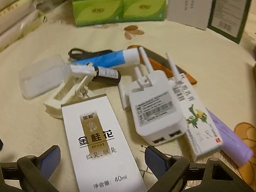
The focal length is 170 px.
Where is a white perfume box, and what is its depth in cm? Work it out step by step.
Pixel: (100, 144)
Opposite edges: (72, 159), (128, 145)
Size in the image = √((128 − 72)² + (159 − 145)²) = 58 px
Physical size ≈ 5.6 cm
Distance = focal length × physical size ÷ size in the image = 170 × 5.6 ÷ 58 = 16.4 cm
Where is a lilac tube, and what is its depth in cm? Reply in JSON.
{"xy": [232, 144], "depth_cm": 16.6}
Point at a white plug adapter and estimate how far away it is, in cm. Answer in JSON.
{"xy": [155, 109], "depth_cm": 18.5}
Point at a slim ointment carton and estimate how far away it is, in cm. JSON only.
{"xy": [196, 118], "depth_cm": 18.4}
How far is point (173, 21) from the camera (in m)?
0.44
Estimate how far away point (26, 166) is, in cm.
8.0
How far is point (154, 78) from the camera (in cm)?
20.9
